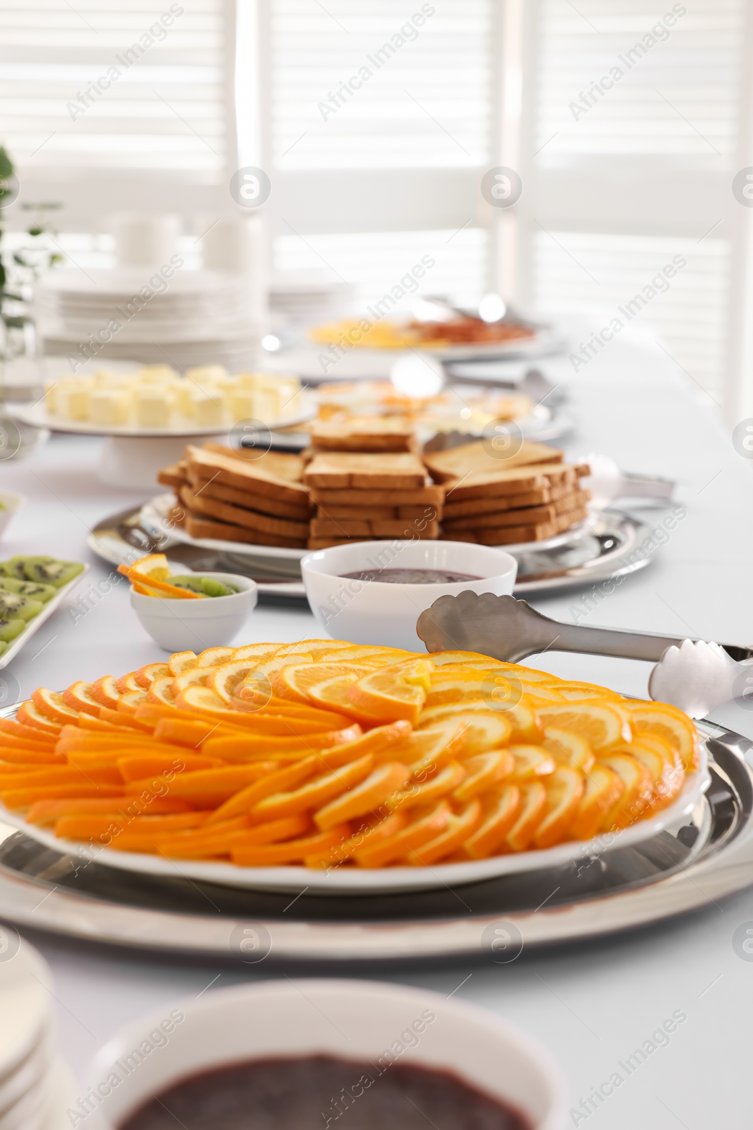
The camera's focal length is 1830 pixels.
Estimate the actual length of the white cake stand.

Around 23.2 cm.

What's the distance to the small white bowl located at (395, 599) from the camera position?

Around 102.3 cm.

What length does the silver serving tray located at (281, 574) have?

Around 36.6 cm.

